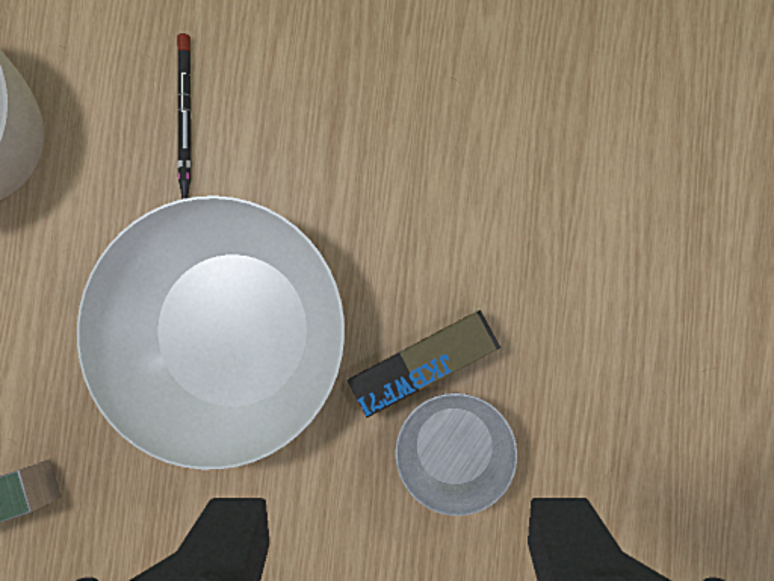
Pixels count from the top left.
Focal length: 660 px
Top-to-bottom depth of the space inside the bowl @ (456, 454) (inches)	1 inch
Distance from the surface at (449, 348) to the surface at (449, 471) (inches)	4 inches
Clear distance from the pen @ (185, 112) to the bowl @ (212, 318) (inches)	1 inch
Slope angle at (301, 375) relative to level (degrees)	40°
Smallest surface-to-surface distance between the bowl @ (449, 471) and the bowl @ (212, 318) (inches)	2 inches
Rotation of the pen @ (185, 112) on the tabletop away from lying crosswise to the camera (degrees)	89°
